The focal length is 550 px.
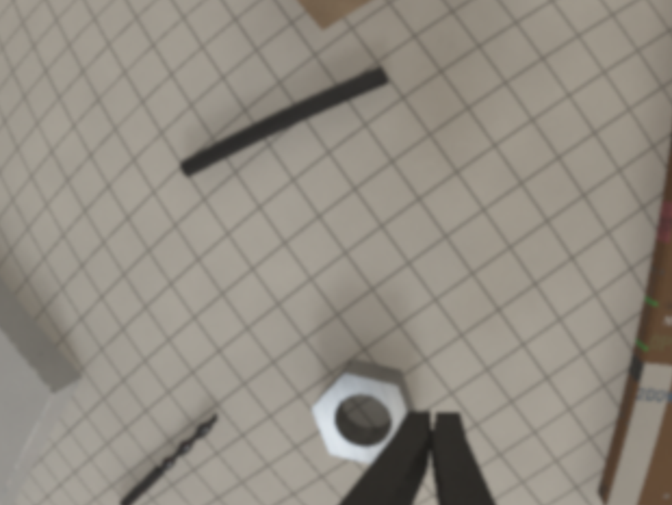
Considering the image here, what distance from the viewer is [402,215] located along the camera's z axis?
0.19 metres

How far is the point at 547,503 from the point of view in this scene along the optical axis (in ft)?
0.63

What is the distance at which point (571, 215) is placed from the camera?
0.580 ft

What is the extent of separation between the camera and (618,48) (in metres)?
0.17

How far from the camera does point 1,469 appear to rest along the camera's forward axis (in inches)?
8.69

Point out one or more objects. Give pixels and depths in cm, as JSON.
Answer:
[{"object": "nut", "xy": [343, 425], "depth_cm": 19.4}]

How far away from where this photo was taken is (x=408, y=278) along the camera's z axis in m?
0.19

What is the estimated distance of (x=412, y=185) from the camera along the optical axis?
0.614 feet

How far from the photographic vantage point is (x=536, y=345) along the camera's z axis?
18.5 cm
